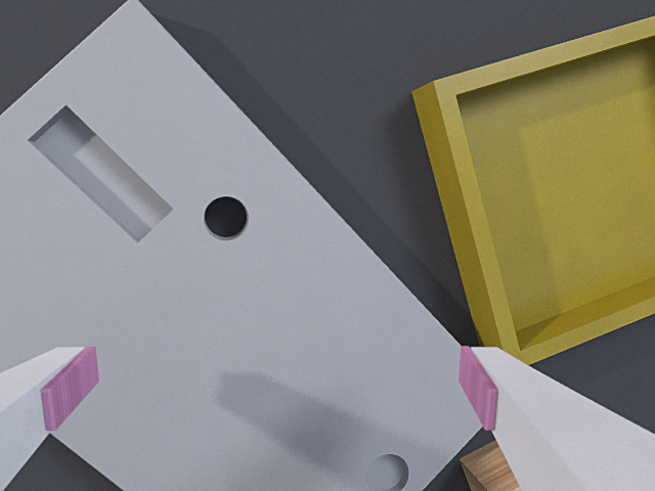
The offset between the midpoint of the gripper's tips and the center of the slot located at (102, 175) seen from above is 0.063m.
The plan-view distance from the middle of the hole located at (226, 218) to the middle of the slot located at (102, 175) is 0.034m.
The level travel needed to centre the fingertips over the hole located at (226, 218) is 0.035m.
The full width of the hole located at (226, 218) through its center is 0.013m.
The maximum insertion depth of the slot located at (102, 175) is 0.006m.
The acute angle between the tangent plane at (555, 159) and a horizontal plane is 0°.
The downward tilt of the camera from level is 76°.
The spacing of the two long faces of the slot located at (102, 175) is 0.013m.
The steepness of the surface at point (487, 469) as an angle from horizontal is 90°.
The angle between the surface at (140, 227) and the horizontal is 0°.
